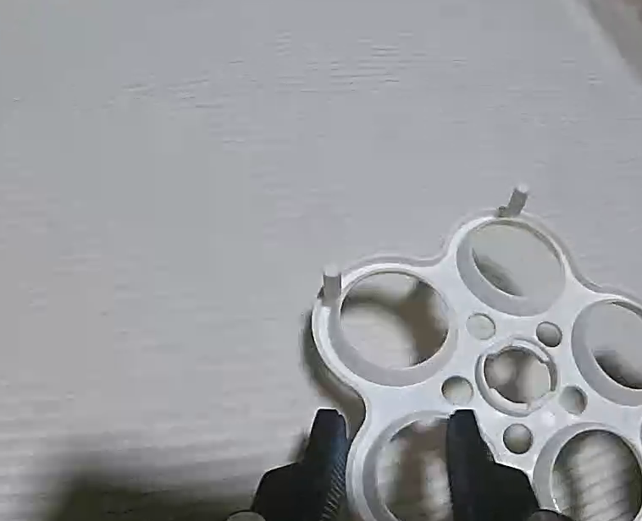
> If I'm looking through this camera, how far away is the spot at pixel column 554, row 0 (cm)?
It's about 39.4 centimetres away.
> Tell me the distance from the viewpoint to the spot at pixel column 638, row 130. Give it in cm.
I'd estimate 30.3 centimetres.
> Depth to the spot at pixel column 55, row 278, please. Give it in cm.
Estimated at 15.0 centimetres.
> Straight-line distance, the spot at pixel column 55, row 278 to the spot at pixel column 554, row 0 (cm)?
About 44.6 centimetres, straight-line.
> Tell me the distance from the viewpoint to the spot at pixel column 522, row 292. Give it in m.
The camera is 0.190 metres from the spot at pixel column 522, row 292.
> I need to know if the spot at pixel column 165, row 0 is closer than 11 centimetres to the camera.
No.
